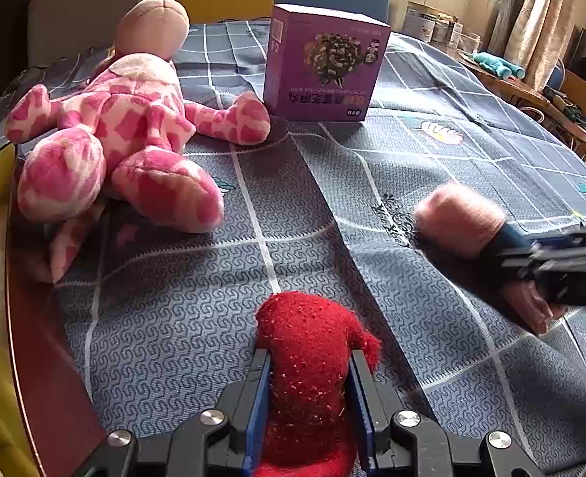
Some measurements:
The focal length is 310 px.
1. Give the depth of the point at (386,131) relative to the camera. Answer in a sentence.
The estimated depth of the point at (386,131) from the camera is 31.6 centimetres.
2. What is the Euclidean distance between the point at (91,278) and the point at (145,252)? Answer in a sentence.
The estimated distance from the point at (145,252) to the point at (91,278) is 3.8 centimetres.
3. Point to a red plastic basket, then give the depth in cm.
I don't see the red plastic basket anywhere in the frame.
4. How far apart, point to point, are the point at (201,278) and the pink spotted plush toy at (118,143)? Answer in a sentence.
The actual distance between the point at (201,278) and the pink spotted plush toy at (118,143) is close to 9.3 centimetres.
